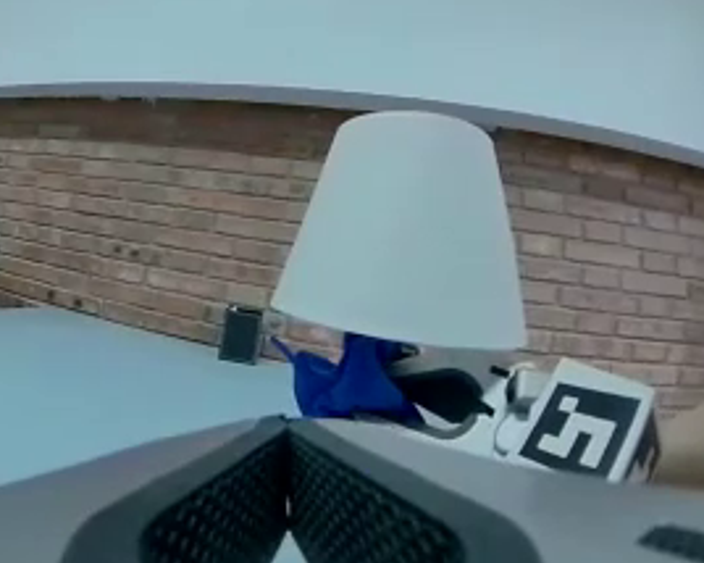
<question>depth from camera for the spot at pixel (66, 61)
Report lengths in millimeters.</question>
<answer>892 mm</answer>
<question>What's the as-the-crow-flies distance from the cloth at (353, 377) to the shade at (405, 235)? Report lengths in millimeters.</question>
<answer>108 mm</answer>
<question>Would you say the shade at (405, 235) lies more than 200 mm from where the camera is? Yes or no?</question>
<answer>yes</answer>
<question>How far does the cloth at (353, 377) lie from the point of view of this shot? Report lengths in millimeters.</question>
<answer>288 mm</answer>
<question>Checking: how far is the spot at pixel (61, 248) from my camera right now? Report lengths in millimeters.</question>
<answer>1033 mm</answer>
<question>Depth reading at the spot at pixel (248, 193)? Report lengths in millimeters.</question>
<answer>1025 mm</answer>
